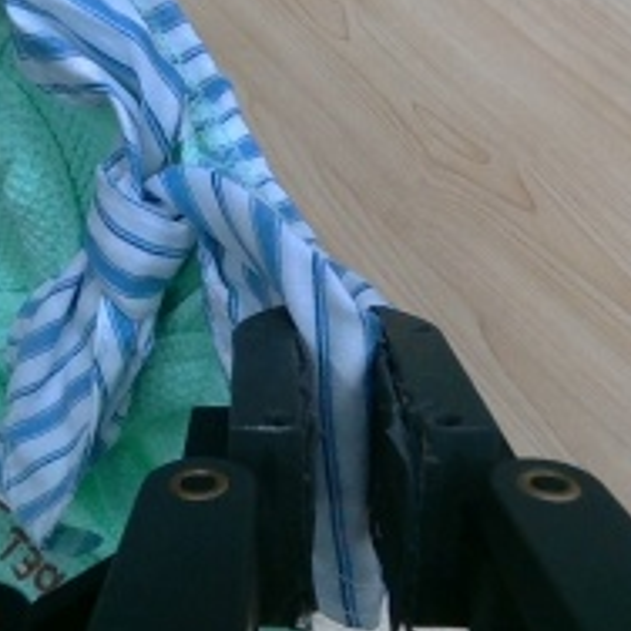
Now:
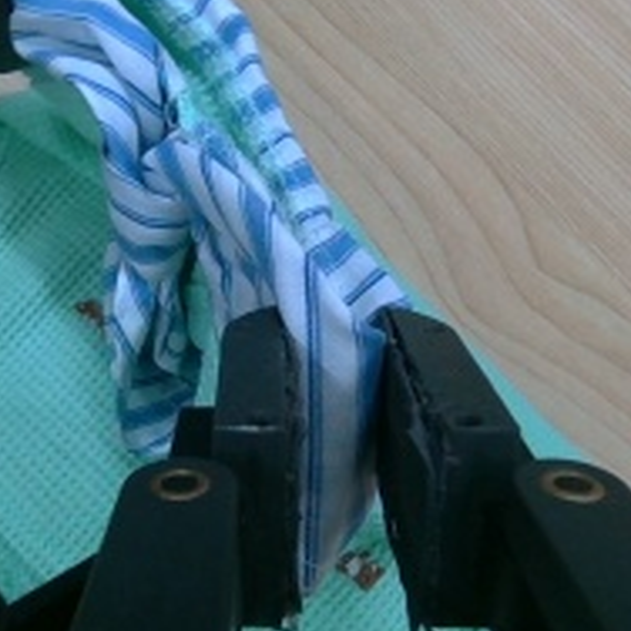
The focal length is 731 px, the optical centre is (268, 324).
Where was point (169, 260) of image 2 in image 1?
moved
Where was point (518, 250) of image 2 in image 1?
hidden
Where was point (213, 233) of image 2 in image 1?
moved
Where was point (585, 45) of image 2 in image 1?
hidden
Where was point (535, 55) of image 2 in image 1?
hidden
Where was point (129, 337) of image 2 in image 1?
moved
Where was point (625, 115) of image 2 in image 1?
hidden
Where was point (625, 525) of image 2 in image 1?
on the gripper
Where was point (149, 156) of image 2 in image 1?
moved
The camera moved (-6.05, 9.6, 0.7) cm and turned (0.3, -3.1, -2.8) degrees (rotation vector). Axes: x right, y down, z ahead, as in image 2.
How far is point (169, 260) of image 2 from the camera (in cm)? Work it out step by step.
Same point in image 1: it moved, so can't triangulate
Depth ≈ 11.8 cm
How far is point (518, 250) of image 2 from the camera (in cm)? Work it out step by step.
Same point in image 1: hidden, so can't triangulate
Depth ≈ 19.8 cm
